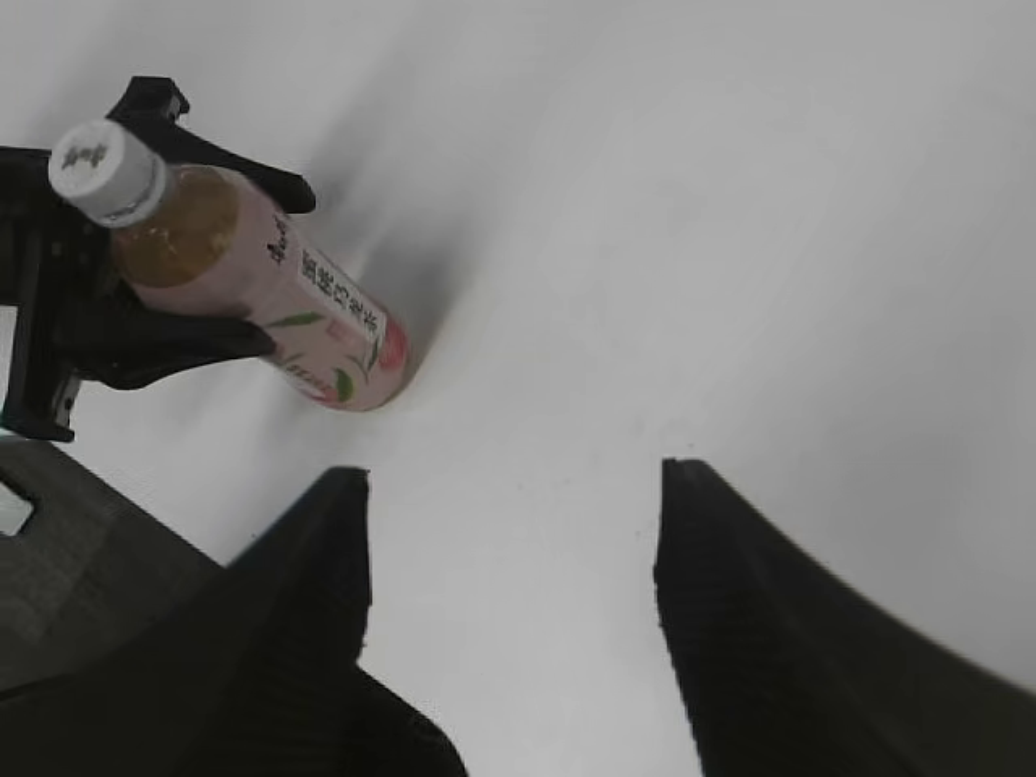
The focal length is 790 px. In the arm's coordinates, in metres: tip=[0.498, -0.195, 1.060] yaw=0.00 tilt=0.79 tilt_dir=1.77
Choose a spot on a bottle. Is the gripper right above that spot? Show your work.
Bottle: pixel (203, 246)
Where the gripper would land: (625, 605)
Gap right in the picture ≈ -0.133 m
Gap up in the picture ≈ 0.120 m
Picture right, in the arm's axes = (cos(yaw), sin(yaw)) = (cos(0.00), sin(0.00)) = (1.000, 0.000)
Picture up, in the arm's axes = (-sin(yaw), cos(yaw)) = (0.000, 1.000)
Move = gap right × picture right + gap up × picture up = -0.133 × (1.000, 0.000) + 0.120 × (0.000, 1.000) = (-0.133, 0.120) m
Target = tip + move = (0.498, -0.195) + (-0.133, 0.120) = (0.365, -0.075) m
Distance to move = √((-0.133)² + 0.120²) = 0.179 m
Lined up (within 0.02 m)? 0.179 ≥ 0.02, so no
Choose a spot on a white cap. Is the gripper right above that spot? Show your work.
White cap: pixel (102, 169)
Where the gripper would land: (625, 605)
Gap right in the picture ≈ -0.144 m
Gap up in the picture ≈ 0.128 m
Picture right, in the arm's axes = (cos(yaw), sin(yaw)) = (cos(0.00), sin(0.00)) = (1.000, 0.000)
Picture up, in the arm's axes = (-sin(yaw), cos(yaw)) = (0.000, 1.000)
Move = gap right × picture right + gap up × picture up = -0.144 × (1.000, 0.000) + 0.128 × (0.000, 1.000) = (-0.144, 0.128) m
Target = tip + move = (0.498, -0.195) + (-0.144, 0.128) = (0.354, -0.067) m
Distance to move = √((-0.144)² + 0.128²) = 0.193 m
Lined up (within 0.02 m)? 0.193 ≥ 0.02, so no
